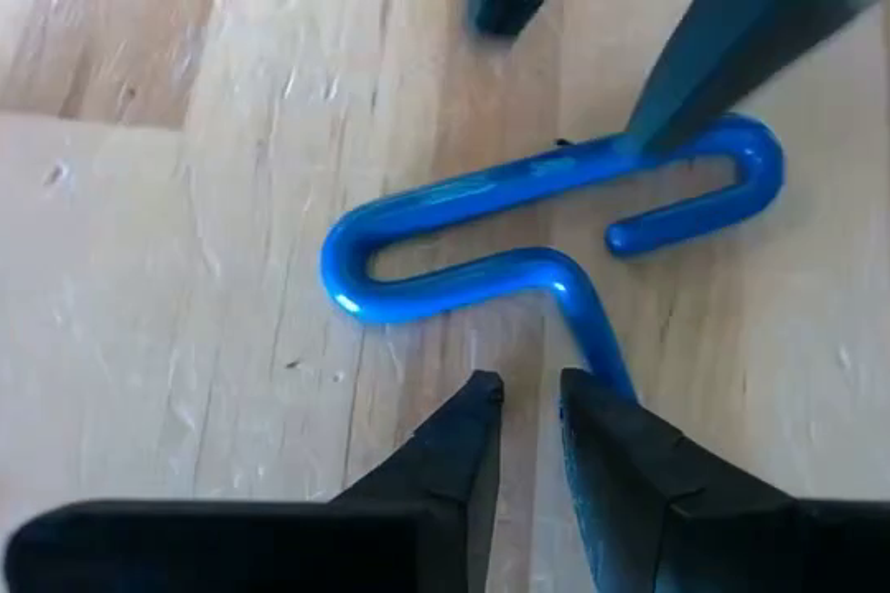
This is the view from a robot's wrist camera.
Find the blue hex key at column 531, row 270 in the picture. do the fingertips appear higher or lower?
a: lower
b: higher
a: lower
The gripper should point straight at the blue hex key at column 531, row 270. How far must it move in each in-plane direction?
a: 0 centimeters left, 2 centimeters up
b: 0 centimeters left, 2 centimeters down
a: 0 centimeters left, 2 centimeters up
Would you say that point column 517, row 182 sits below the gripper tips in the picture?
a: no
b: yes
a: no
